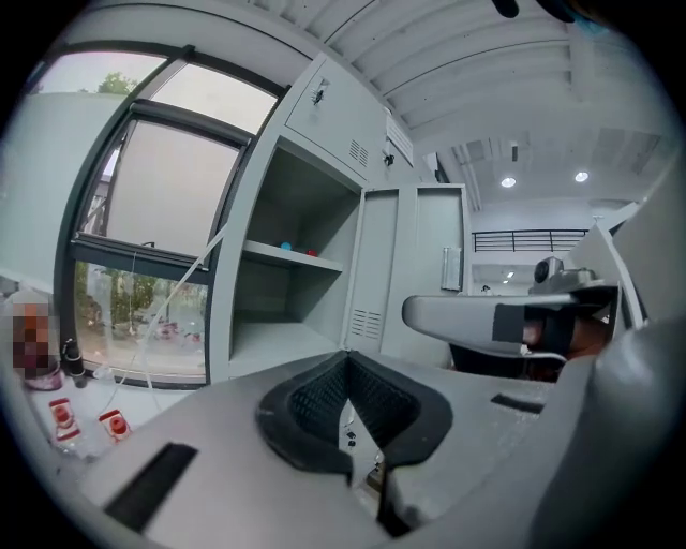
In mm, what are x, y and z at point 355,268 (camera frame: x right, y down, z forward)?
(26, -14, 392)

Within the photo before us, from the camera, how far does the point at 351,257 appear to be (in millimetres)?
429

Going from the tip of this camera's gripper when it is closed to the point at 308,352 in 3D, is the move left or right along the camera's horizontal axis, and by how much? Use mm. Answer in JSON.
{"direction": "left", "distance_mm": 85}

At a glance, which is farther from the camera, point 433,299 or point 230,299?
point 230,299

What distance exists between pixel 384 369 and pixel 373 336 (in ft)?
0.972

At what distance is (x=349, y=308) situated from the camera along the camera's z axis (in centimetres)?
38.4

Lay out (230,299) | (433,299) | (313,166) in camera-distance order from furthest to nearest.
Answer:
(313,166) → (230,299) → (433,299)

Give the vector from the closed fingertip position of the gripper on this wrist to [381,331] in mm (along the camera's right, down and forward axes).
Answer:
(75, 77, 241)

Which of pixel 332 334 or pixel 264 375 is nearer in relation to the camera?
pixel 264 375

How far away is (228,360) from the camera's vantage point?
21.1 cm

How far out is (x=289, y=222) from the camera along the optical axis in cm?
67.1

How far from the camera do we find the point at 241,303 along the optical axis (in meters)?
0.570

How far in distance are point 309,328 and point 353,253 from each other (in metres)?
0.293

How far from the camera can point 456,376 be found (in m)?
0.064

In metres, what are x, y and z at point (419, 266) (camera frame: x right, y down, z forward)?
(0.163, -0.017, 0.333)

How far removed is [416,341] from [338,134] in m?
0.530

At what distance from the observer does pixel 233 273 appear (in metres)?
0.218

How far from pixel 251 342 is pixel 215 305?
0.473 ft

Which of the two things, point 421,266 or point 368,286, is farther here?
point 368,286

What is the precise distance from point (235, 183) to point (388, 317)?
1012 mm

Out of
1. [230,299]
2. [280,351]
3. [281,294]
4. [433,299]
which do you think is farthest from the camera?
[281,294]

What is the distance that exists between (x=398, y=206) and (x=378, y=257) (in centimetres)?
13.4

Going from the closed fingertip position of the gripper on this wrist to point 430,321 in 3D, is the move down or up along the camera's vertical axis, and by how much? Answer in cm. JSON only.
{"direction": "up", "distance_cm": 2.5}

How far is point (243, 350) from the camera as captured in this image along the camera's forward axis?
261 mm

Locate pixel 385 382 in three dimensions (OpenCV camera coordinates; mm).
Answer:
(20, 53, 70)

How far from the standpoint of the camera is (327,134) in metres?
0.319

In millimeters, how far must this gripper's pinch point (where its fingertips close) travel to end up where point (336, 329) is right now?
334
